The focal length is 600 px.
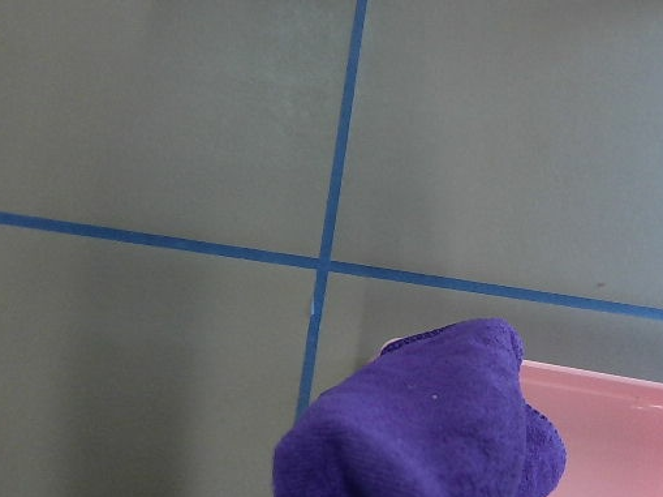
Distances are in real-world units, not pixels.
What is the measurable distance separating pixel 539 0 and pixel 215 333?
0.450 meters

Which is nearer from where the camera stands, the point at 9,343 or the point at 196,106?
the point at 9,343

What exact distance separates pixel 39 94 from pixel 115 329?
0.211 m

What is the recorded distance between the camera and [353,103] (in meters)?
0.558

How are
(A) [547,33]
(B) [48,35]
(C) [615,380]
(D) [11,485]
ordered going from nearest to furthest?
(C) [615,380] < (D) [11,485] < (B) [48,35] < (A) [547,33]

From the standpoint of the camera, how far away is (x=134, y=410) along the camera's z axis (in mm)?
490

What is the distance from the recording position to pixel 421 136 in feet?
1.834

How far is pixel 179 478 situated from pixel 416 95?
0.392 metres

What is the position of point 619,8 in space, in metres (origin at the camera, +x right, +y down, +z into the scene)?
(0.294, -0.245, 0.604)

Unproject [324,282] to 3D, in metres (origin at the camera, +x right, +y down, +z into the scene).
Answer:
(-0.006, 0.030, 0.525)

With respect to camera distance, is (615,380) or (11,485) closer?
(615,380)

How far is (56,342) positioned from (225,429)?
15.2cm

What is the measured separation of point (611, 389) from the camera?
0.508 m

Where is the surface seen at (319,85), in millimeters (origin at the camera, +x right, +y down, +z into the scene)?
(-11, -150, 557)

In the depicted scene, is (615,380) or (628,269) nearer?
(615,380)

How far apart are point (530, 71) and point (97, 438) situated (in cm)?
50.9

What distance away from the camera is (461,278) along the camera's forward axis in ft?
1.767

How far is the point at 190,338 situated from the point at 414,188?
236mm

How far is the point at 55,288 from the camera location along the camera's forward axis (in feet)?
1.642

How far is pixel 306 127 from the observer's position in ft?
1.799

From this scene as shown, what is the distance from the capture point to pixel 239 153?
1.763 feet

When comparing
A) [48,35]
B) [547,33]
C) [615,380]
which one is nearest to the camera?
[615,380]

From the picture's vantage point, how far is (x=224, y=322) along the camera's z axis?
1.673 ft
